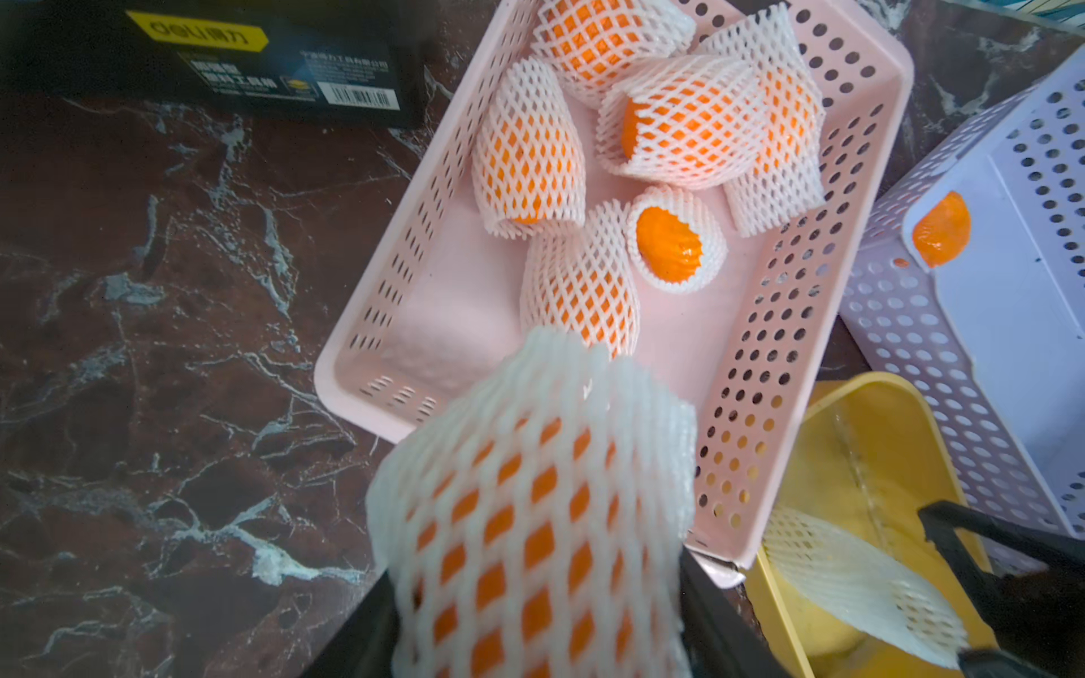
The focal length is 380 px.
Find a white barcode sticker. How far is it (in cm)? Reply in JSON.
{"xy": [357, 96], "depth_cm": 22.6}
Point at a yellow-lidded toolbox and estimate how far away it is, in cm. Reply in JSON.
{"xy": [263, 64], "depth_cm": 19.8}
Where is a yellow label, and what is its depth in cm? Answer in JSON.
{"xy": [197, 37], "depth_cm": 18.0}
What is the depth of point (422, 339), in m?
0.263
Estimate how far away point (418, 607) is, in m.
0.063
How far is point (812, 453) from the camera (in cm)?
32.0
